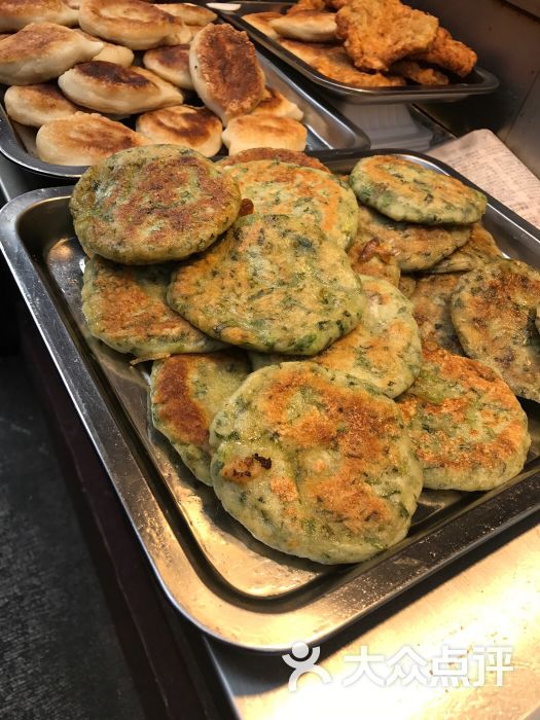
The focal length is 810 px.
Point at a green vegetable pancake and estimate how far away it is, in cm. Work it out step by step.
Location: (315, 463)
Endpoints: (226, 401), (407, 529)
Size in the image = √((407 − 226)² + (529 − 401)²) = 222 px
Physical size ≈ 9.5 cm
Distance = focal length × physical size ÷ size in the image = 810 × 9.5 ÷ 222 = 34.7 cm
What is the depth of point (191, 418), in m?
0.37
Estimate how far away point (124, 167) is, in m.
0.43
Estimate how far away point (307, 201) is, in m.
0.44
